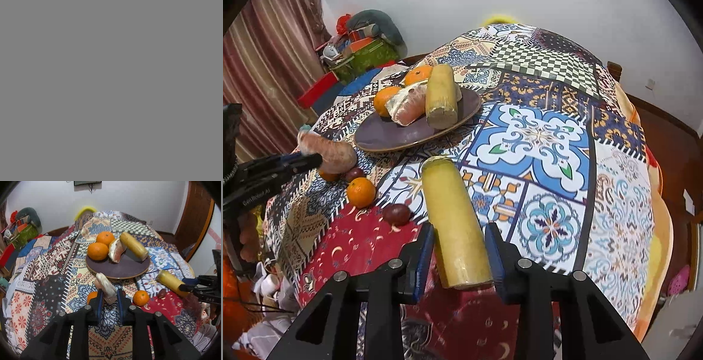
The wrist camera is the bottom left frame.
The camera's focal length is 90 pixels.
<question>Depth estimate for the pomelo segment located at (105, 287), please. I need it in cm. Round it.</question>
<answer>approx. 11 cm</answer>
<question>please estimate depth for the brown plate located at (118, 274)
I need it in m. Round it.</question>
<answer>approx. 0.21 m</answer>
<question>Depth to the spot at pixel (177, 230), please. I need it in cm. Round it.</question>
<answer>approx. 148 cm</answer>
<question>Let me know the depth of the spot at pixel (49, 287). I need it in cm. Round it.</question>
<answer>approx. 17 cm</answer>
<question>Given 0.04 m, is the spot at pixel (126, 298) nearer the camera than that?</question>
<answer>no</answer>
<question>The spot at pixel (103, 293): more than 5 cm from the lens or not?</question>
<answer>yes</answer>
